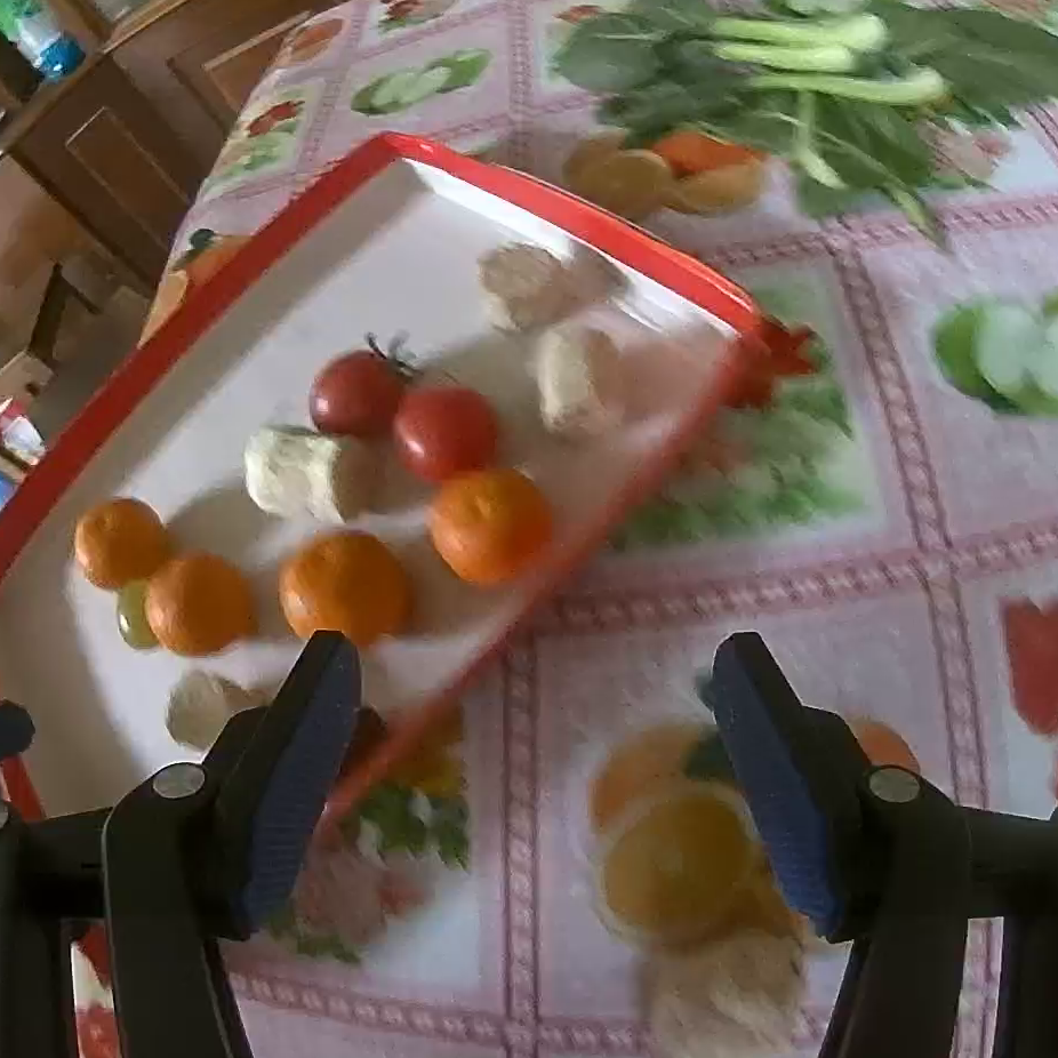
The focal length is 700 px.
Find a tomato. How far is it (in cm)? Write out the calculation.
Pixel: (441, 425)
Endpoints: (395, 445), (494, 413)
Span in pixels = sqrt((494 - 395)^2 + (445 - 413)^2) = 104 px
Physical span: about 3.1 cm
Distance = focal length * physical span / span in pixels = 700 * 3.1 / 104 = 20.9 cm
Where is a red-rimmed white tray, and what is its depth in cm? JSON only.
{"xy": [377, 249], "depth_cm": 28.7}
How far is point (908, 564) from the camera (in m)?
0.171
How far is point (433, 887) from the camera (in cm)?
17.1
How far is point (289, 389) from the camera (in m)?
0.263
